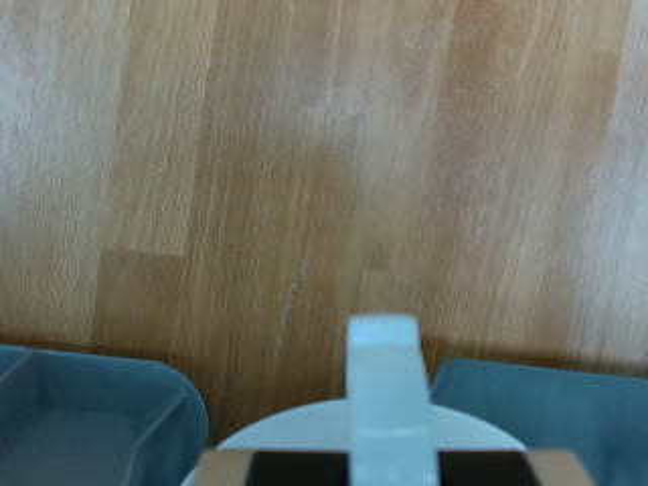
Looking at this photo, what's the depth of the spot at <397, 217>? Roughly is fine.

approx. 0.22 metres

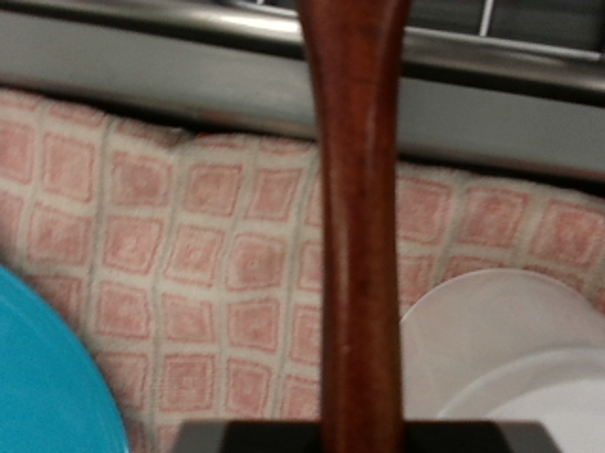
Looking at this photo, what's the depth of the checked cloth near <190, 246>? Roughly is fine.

approx. 0.18 metres

